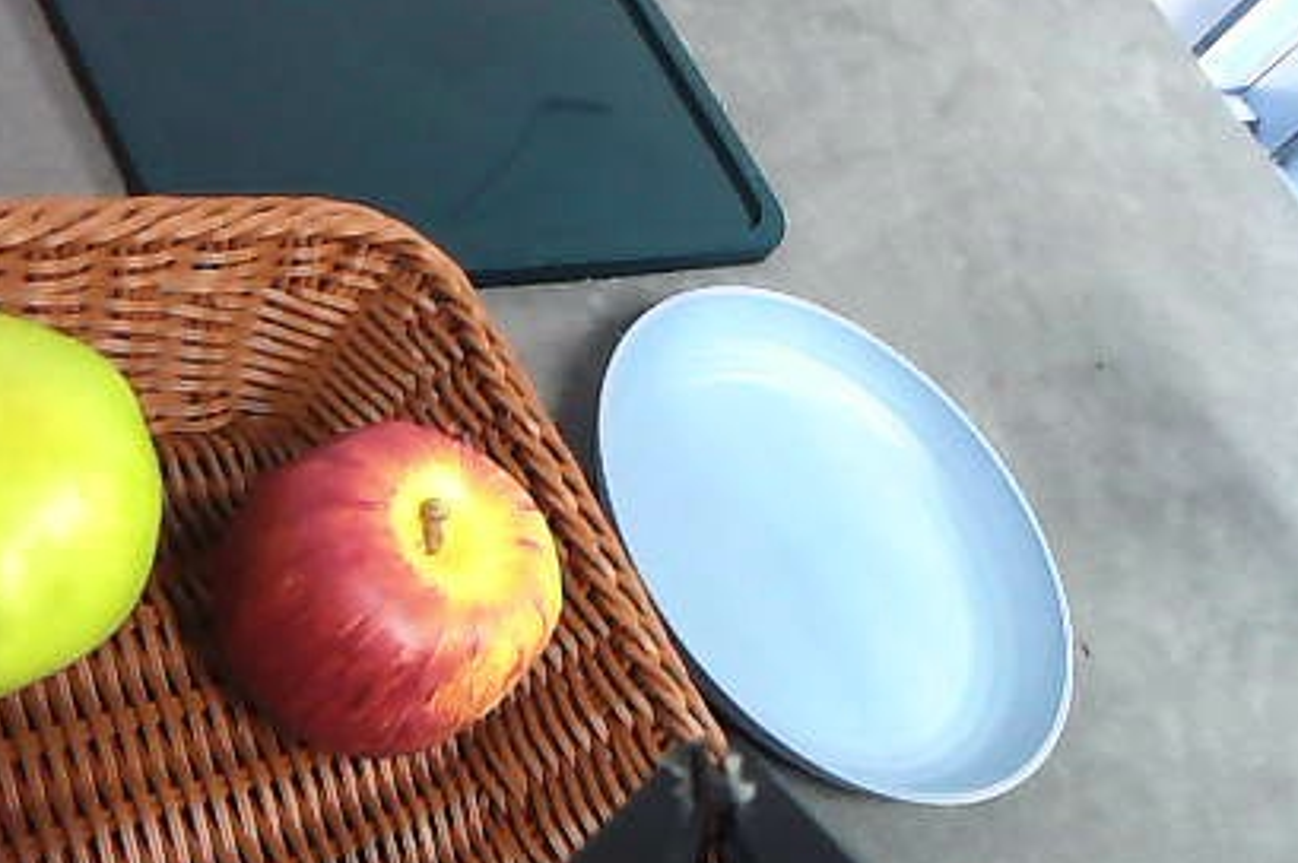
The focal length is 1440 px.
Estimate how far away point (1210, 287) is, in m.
0.83
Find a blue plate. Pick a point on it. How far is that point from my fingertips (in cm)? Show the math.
Where the fingertips would meet: at (711, 791), depth: about 13.3 cm
Blue plate: at (848, 563), depth: about 51.3 cm
Forward = object depth - fingertip depth = 51.3 - 13.3 = 38.0 cm
Right of the fingertips: about 4.9 cm
Down from the fingertips: about -0.4 cm
Straight-line distance = sqrt(forward^2 + right^2 + down^2) = sqrt(38.0^2 + 4.9^2 + (-0.4)^2) = 38.3 cm
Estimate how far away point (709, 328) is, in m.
0.52
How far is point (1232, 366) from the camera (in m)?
0.79
